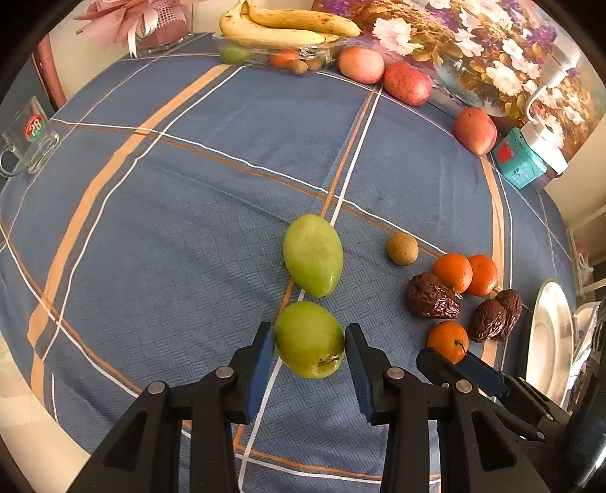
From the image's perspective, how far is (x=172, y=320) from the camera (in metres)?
0.135

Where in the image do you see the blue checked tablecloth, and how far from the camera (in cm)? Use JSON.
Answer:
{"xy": [170, 227], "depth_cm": 15.3}

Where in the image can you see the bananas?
(280, 24)

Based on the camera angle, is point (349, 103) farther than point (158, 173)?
Yes

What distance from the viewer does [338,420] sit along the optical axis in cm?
13.3

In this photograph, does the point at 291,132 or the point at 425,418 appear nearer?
the point at 425,418

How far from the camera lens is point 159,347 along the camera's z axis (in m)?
0.127

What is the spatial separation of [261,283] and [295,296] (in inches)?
0.95

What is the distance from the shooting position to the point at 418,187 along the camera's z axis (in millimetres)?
206

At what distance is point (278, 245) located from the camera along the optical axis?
0.164m

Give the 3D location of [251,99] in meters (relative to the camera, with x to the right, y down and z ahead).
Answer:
(-0.063, -0.189, 0.210)

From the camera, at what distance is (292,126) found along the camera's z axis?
20.4cm

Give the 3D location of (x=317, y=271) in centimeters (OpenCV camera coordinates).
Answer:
(0.6, 0.3, 13.5)

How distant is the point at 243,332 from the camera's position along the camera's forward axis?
0.464 feet

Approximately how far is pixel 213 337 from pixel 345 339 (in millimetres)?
84

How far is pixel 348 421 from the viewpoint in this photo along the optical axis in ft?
0.440

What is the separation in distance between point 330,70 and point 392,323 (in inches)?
13.94

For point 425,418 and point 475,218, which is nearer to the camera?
point 425,418

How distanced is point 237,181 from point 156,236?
78 mm
